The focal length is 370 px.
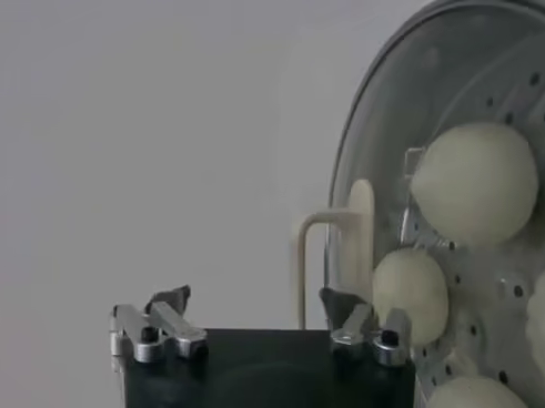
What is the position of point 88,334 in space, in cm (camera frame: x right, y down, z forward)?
(-26.2, 18.5, 49.8)

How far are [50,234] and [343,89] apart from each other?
46.9 centimetres

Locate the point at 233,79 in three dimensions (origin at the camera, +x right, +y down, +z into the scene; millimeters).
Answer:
(-56, -179, 522)

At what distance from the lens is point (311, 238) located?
536 mm

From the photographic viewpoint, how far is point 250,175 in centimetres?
52.4

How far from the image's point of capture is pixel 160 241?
50.9 centimetres

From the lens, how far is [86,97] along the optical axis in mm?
498

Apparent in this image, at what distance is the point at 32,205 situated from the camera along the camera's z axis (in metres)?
0.489

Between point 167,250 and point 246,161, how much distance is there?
0.559 ft

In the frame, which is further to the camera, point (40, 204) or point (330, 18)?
point (330, 18)

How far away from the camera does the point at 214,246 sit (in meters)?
0.518

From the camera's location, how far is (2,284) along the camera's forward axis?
0.485 m

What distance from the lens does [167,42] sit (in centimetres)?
51.1

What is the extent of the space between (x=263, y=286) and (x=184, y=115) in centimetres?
26.9

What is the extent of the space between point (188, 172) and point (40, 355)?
1.096 feet

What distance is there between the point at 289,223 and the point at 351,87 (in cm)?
21.8

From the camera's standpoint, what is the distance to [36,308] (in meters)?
0.490

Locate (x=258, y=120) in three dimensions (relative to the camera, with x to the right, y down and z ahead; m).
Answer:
(-0.022, -0.120, 0.526)

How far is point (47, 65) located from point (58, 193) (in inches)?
7.11
